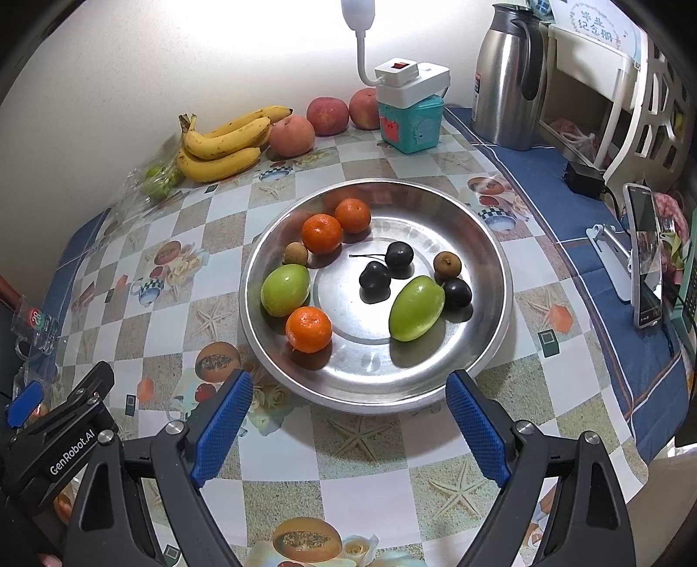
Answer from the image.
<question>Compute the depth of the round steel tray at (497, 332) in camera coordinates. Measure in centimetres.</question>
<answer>17.0cm from the camera.</answer>
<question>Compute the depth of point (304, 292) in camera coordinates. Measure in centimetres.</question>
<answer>22.1cm from the camera.</answer>
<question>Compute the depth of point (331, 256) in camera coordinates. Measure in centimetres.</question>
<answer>26.2cm from the camera.</answer>
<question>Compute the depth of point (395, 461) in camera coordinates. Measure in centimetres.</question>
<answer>16.6cm from the camera.</answer>
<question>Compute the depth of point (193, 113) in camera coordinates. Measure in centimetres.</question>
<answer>36.5cm from the camera.</answer>
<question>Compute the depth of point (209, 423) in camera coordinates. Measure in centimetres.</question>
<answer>7.2cm from the camera.</answer>
